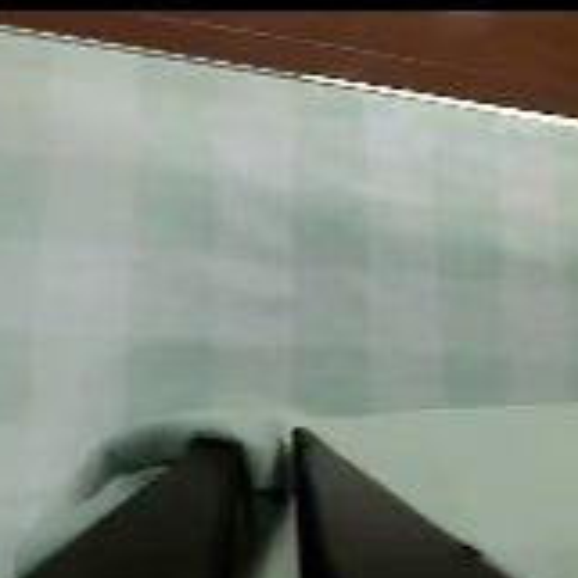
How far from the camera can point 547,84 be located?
0.487 m

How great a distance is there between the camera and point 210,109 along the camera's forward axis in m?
0.409

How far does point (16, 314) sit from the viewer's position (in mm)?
353

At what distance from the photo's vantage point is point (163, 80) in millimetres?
405

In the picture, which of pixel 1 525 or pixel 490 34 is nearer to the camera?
pixel 1 525

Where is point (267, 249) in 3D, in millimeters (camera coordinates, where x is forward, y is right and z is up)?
(400, -10, 18)

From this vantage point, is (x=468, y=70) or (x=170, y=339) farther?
(x=468, y=70)

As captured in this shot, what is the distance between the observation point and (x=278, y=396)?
38.5 cm

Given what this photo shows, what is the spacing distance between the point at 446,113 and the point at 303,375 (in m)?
0.165

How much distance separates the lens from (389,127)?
0.442 m

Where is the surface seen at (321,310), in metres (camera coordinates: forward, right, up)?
(0.402, 0.015, -0.010)

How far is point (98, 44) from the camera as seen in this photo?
398 millimetres

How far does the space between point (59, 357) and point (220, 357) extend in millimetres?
69

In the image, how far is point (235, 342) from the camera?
384 millimetres

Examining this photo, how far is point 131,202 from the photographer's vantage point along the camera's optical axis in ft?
1.259

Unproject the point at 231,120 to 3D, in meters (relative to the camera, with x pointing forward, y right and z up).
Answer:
(0.411, -0.027, 0.080)

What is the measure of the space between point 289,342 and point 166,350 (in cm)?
5.7

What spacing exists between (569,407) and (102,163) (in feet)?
0.842

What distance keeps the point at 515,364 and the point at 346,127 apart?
14.5 centimetres

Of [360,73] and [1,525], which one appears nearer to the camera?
[1,525]

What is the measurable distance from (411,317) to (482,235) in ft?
0.206
